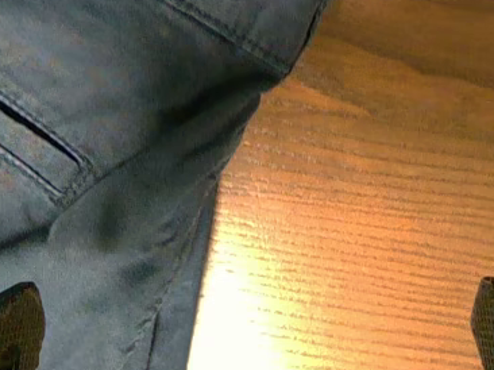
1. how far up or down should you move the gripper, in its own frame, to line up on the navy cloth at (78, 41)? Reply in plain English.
The gripper's vertical error to the navy cloth at (78, 41), expressed in its own frame, is 4.4 cm up.
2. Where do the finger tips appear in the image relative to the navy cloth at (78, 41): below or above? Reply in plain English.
The finger tips appear below the navy cloth at (78, 41) in the image.
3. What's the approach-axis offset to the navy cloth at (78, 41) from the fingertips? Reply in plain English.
The along-axis distance from the fingertips to the navy cloth at (78, 41) works out to 8.6 cm.
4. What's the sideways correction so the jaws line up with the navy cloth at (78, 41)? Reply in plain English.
The left/right gap between the gripper fingers and the navy cloth at (78, 41) measures 6.3 cm left.
